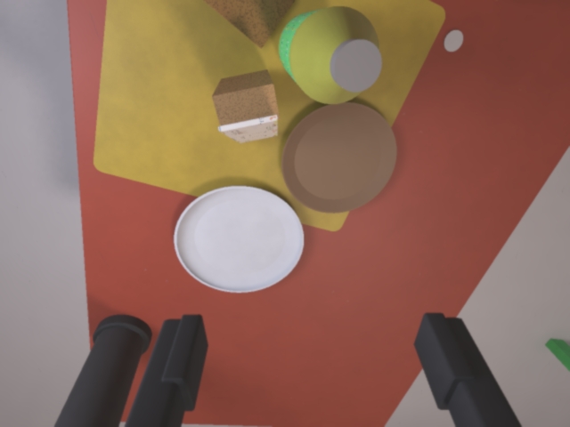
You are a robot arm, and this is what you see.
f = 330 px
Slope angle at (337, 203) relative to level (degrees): 24
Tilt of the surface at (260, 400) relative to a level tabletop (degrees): 0
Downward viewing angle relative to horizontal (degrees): 60
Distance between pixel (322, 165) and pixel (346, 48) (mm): 249
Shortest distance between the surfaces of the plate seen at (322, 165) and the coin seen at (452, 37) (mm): 102
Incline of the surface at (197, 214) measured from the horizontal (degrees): 14
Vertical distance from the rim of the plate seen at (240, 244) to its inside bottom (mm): 12
